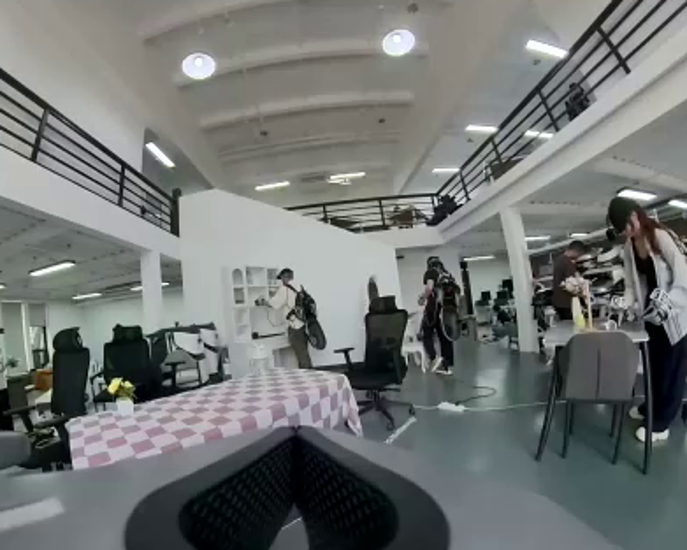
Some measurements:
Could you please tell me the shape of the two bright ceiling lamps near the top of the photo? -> Round
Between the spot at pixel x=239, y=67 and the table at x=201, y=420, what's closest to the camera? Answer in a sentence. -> Measured from the camera, the closer of the spot at pixel x=239, y=67 and the table at x=201, y=420 is the table at x=201, y=420.
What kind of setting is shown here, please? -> A large indoor workspace with a mezzanine
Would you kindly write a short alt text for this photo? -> People wearing equipment stand around a bright, high-ceilinged room with tables and office chairs.
